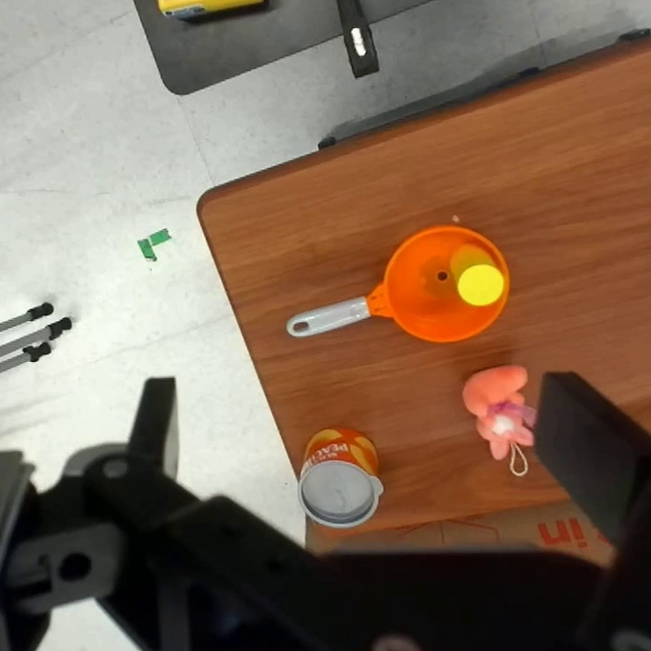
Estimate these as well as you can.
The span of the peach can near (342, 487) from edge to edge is seven centimetres.
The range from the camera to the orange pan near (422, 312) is fifty-four centimetres.
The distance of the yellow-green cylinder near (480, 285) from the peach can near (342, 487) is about twenty-one centimetres.
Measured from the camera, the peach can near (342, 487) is fifty-six centimetres away.
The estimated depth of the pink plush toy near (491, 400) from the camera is fifty-four centimetres.
